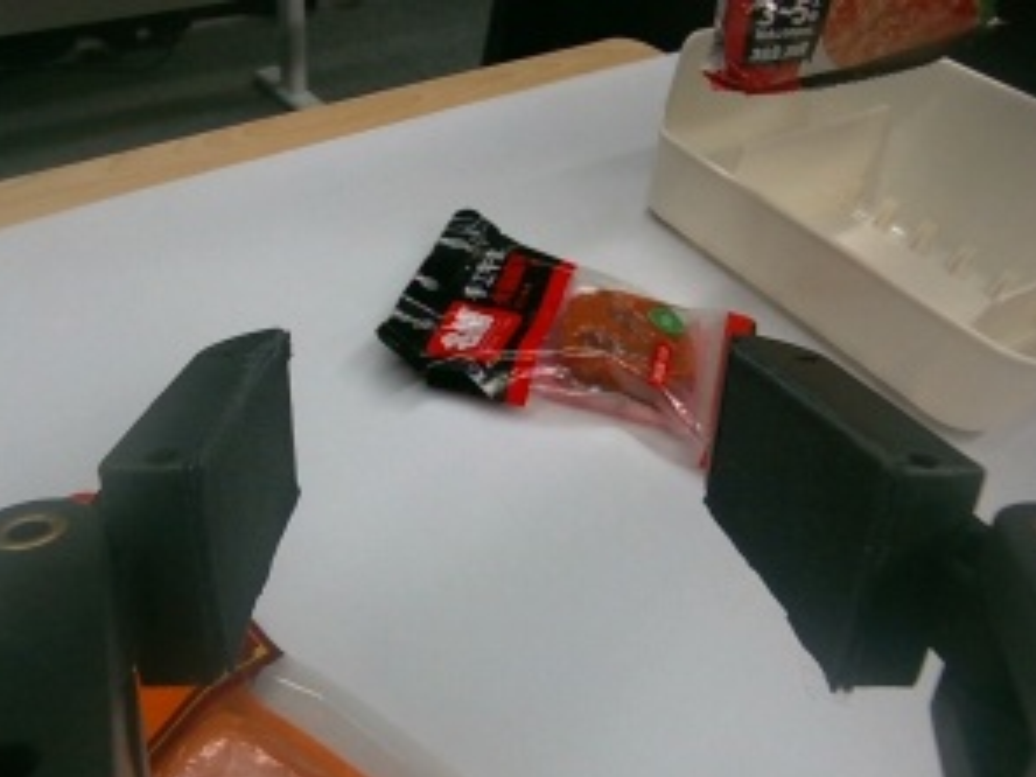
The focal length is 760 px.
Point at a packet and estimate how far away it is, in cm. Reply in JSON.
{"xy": [789, 43], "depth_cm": 32.8}
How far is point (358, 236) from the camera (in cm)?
39.0
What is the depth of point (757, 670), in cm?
24.8
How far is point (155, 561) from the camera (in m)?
0.075
